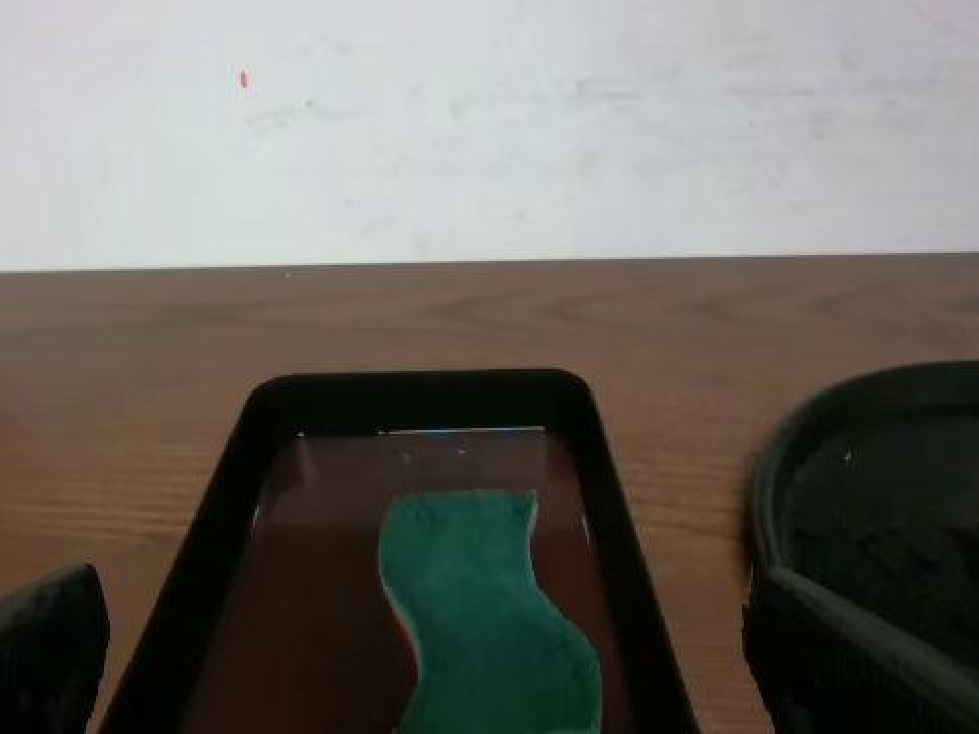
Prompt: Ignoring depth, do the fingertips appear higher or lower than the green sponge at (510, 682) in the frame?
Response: In the frame, the fingertips appear higher than the green sponge at (510, 682).

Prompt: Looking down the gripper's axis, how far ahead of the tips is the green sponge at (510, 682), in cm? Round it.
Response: I'd say 8 centimeters.

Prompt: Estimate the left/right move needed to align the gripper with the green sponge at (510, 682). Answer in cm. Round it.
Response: Close to 3 centimeters right.

